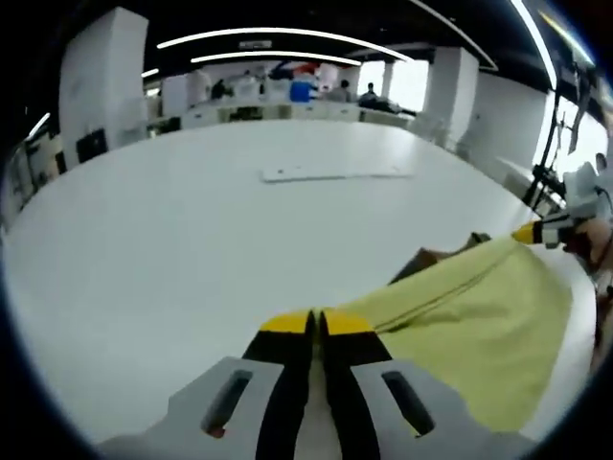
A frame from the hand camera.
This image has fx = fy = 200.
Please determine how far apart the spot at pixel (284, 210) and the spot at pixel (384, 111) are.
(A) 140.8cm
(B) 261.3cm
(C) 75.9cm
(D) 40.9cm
(B) 261.3cm
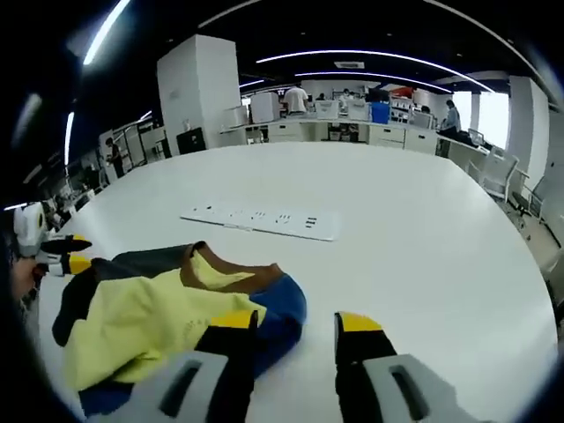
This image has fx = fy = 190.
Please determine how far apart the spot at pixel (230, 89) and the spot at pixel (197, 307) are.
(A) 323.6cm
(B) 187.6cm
(A) 323.6cm
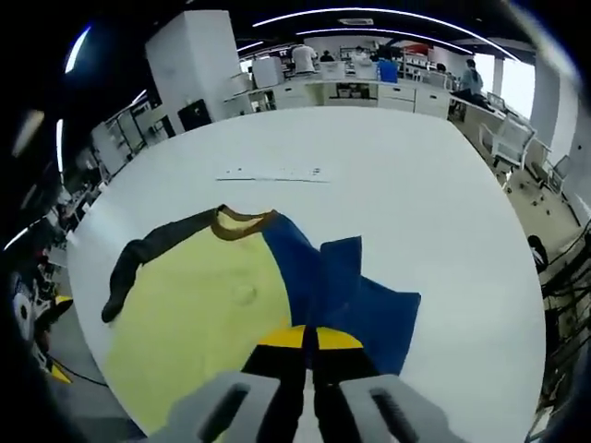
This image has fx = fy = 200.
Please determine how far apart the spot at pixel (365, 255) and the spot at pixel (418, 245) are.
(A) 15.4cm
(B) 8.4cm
(B) 8.4cm
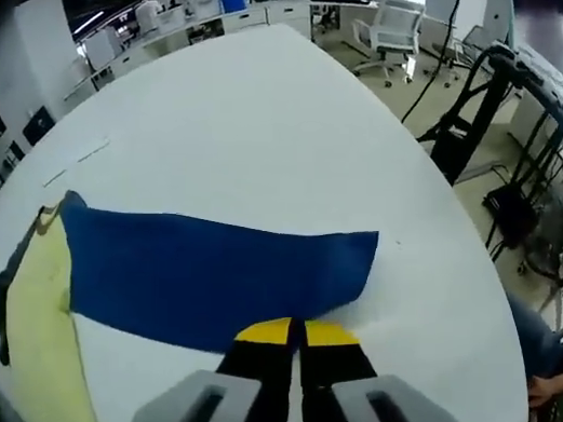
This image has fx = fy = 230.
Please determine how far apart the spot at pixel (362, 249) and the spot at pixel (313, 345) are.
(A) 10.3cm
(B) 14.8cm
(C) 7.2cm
(C) 7.2cm
